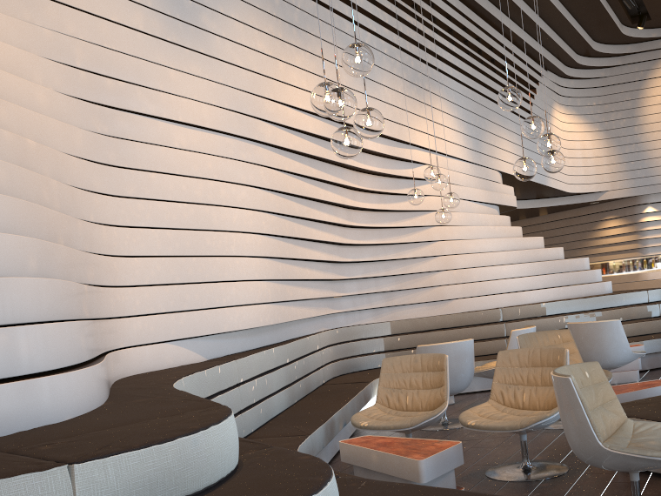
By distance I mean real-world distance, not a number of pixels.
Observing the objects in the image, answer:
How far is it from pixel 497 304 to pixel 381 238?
185 cm

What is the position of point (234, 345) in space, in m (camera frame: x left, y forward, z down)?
(0.71, 5.69, 0.72)

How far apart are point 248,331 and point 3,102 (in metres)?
2.74

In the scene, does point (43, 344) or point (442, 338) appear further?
point (442, 338)

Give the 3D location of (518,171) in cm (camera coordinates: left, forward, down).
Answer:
(-133, 542, -53)

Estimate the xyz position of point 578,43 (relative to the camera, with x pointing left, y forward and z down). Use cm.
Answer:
(-474, 1481, -389)

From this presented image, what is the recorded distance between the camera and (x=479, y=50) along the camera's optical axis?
11620mm

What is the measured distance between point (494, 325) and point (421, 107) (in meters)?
2.72

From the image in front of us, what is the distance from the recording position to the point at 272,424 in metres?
5.55

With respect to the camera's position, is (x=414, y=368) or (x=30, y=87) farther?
(x=414, y=368)

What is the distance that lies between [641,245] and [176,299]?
13.8 m

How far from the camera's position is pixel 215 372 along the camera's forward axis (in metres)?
4.62

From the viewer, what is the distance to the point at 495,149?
1146cm

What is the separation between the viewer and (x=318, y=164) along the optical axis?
713cm

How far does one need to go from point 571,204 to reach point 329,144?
1034 cm

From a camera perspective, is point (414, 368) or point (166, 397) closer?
point (166, 397)

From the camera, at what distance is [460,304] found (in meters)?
9.28

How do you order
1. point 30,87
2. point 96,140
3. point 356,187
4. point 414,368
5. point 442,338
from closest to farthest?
1. point 30,87
2. point 96,140
3. point 414,368
4. point 356,187
5. point 442,338

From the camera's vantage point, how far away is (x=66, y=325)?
2969mm

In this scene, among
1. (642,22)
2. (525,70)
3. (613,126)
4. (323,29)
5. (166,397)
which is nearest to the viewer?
(166,397)

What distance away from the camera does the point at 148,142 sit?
500cm

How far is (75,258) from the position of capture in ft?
12.6

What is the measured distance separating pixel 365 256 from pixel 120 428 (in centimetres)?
641
